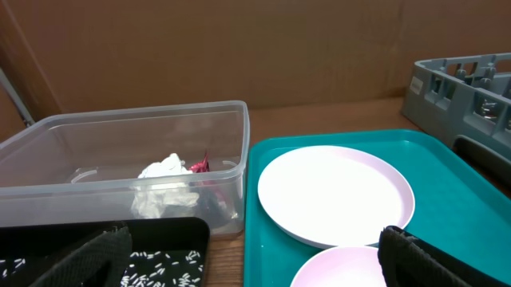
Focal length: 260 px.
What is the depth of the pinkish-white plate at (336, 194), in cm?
31.3
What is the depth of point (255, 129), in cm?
53.2
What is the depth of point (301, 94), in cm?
60.7
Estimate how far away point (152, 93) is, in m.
0.618
